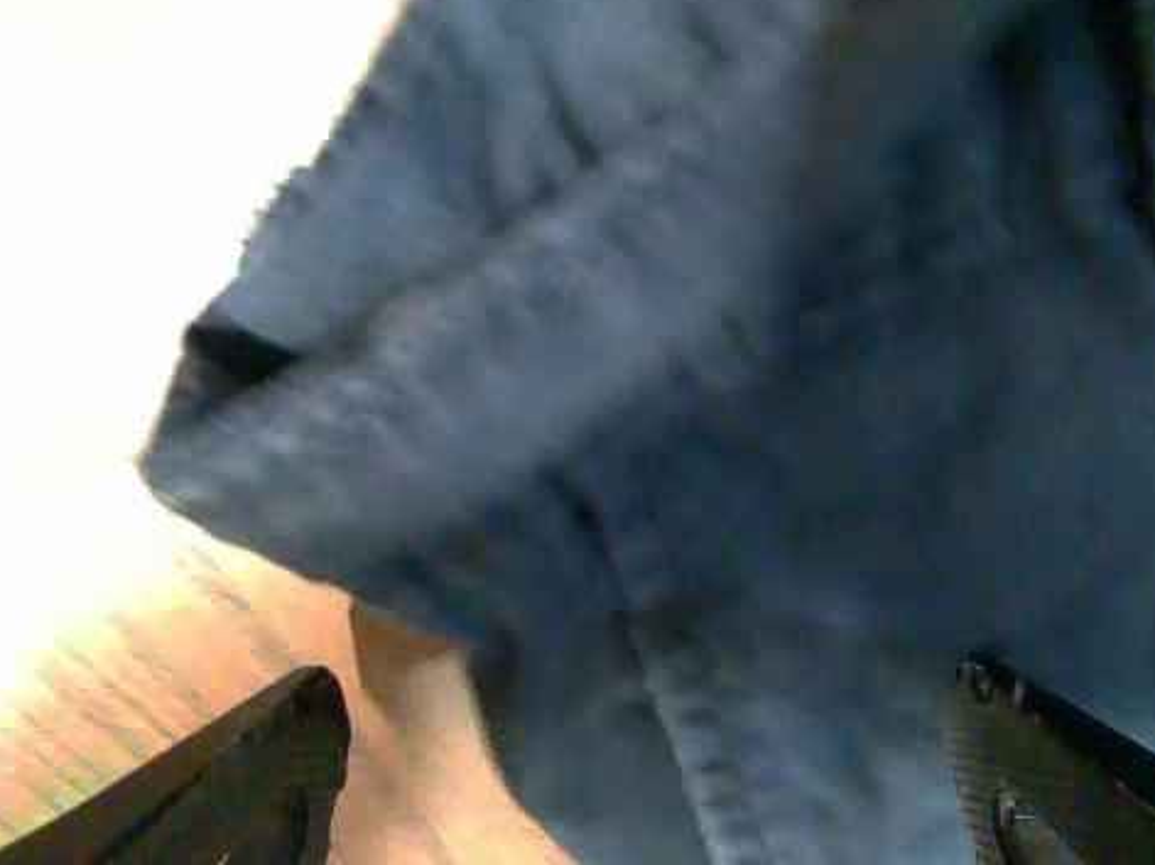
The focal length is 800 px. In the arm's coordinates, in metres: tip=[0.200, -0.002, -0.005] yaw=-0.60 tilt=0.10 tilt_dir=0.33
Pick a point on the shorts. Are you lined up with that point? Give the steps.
Shorts: at (842, 403)
Spot straight below the gripper: (637, 659)
Offset right in the image ≈ 0.024 m
Offset up in the image ≈ 0.036 m
Image right, in the arm's axes = (cos(yaw), sin(yaw)) = (cos(-0.60), sin(-0.60)) = (0.825, -0.565)
Image up, in the arm's axes = (-sin(yaw), cos(yaw)) = (0.565, 0.825)
Move = offset right × image right + offset up × image up = 0.024 × (0.825, -0.565) + 0.036 × (0.565, 0.825) = (0.040, 0.016) m
Target = tip + move = (0.200, -0.002) + (0.040, 0.016) = (0.240, 0.014) m
Distance to move = √(0.040² + 0.016²) = 0.043 m
Lined up (within 0.02 m)? 0.043 ≥ 0.02, so no
